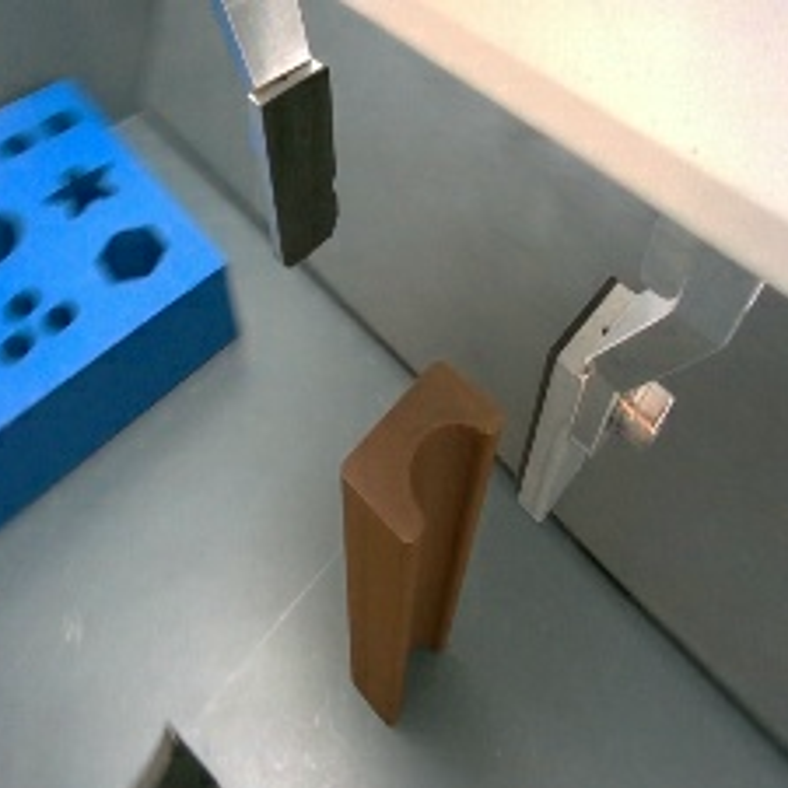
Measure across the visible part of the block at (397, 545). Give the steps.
Real span ≈ 14.3 cm
Endpoints: (361, 690), (443, 364)
Span in pixels = √((443 - 361)² + (690 - 364)²) = 336 px
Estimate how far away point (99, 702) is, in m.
0.278
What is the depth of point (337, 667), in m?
0.289
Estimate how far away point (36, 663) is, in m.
0.285
